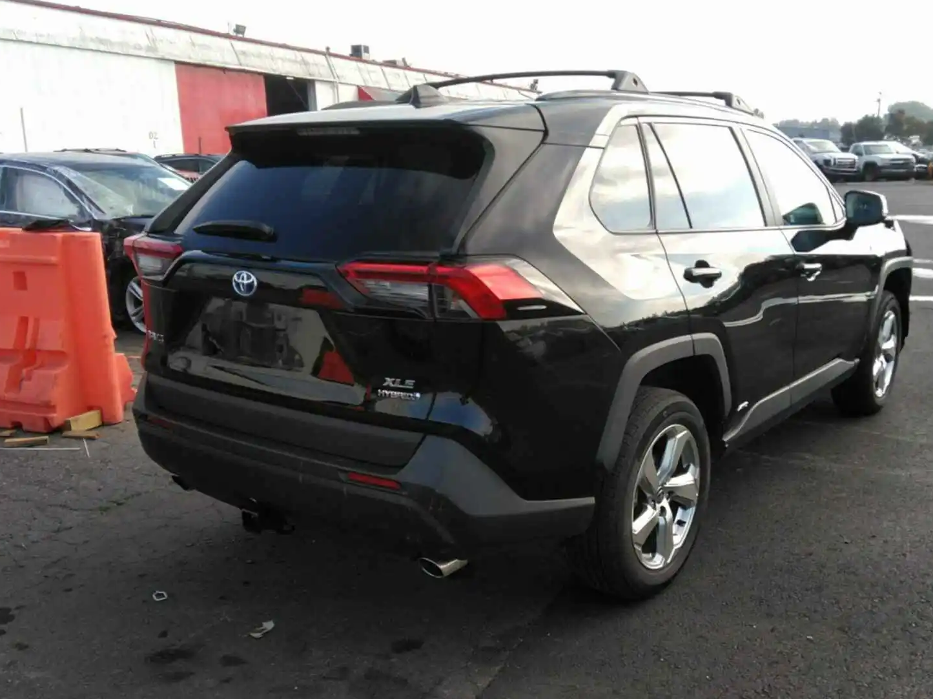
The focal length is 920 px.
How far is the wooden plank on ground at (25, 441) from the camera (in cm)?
541.8
